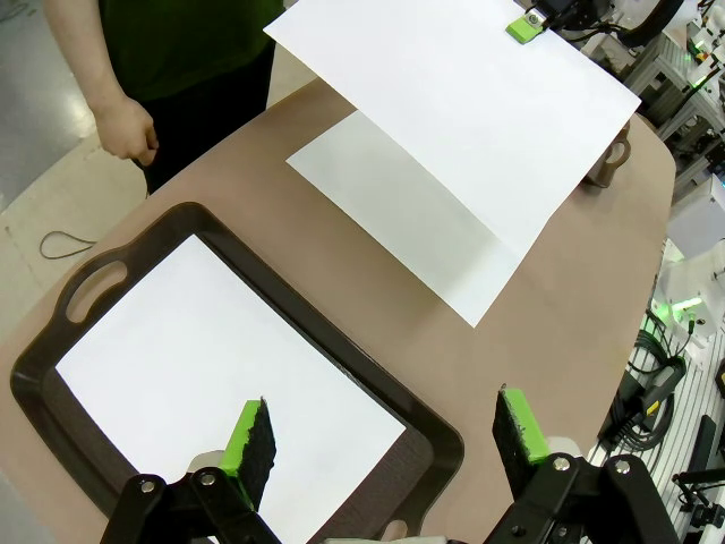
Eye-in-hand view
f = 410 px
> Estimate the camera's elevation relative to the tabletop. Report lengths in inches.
About 15.8 in.
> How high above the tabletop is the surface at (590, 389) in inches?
About 0.0 in.
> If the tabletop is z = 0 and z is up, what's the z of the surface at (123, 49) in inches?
About 2.4 in.
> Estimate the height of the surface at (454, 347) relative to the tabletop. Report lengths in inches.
About 0.0 in.
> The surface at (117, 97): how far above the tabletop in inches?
About 1.4 in.
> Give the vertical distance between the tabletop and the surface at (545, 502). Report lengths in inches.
About 12.7 in.
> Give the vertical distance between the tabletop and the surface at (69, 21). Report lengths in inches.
About 5.4 in.
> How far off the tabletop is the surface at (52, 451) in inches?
About 0.6 in.
